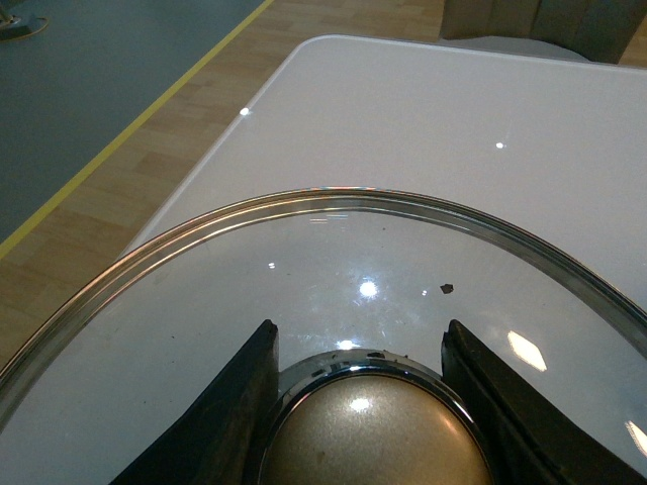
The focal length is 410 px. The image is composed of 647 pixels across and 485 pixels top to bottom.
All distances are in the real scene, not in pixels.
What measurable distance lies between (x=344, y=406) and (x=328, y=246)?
114mm

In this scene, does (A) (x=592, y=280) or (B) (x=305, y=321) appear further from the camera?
(B) (x=305, y=321)

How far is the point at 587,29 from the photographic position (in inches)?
39.33

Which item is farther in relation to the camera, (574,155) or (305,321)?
(574,155)

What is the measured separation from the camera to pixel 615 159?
350mm

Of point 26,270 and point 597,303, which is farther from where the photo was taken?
point 26,270

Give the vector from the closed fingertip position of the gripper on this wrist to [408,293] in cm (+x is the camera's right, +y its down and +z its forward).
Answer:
(2.9, -0.1, 7.7)

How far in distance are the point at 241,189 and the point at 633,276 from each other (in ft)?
0.986

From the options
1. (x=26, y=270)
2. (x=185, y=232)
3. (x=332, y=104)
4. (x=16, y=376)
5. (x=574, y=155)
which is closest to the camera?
(x=16, y=376)

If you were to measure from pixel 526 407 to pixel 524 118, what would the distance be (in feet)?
1.296

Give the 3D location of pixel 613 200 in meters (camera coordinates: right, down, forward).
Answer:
(0.232, -0.038, 0.318)

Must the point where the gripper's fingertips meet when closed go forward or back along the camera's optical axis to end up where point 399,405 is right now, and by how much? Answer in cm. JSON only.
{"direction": "back", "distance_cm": 2.6}

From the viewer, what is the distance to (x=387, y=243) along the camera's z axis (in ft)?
0.599

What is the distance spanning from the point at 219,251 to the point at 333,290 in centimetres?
5.3

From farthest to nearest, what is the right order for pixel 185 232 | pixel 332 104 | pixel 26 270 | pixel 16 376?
pixel 26 270
pixel 332 104
pixel 185 232
pixel 16 376

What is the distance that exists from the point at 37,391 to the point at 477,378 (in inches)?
5.55

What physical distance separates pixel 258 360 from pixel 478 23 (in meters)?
1.290

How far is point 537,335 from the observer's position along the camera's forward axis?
0.160 meters

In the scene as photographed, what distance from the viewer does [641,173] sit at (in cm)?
33.6

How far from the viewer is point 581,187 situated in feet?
1.082

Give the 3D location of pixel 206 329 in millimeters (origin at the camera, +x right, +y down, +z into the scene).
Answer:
(-49, 34, 170)

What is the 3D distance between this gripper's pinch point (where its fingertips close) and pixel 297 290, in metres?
0.082

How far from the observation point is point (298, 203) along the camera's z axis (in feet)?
0.602

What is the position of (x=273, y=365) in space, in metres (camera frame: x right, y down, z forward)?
(-0.010, 0.025, 0.086)

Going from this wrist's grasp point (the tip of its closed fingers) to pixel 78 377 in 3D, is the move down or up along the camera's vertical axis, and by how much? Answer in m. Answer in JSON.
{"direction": "down", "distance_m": 0.025}

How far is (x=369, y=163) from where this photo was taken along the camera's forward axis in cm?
36.4

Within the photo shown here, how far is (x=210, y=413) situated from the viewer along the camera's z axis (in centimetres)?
6.8
